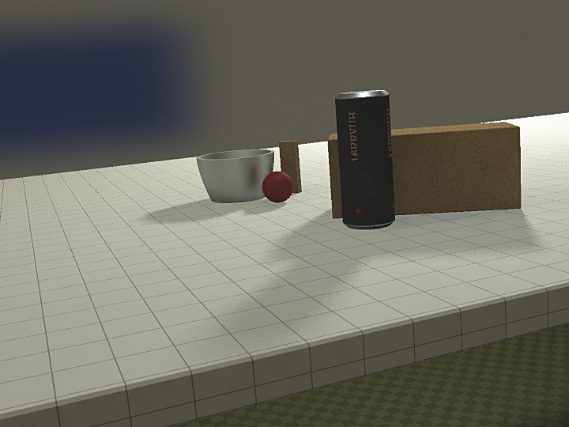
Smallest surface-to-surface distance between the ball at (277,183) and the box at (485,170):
0.066m
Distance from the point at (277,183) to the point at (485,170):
0.253m
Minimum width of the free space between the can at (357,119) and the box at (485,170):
0.011m
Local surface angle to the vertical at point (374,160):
0 deg
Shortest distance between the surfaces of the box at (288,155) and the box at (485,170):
0.118m
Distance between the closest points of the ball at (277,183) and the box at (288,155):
0.043m
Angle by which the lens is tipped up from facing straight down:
79 deg
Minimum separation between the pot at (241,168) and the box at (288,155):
0.008m
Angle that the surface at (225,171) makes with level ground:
80 deg
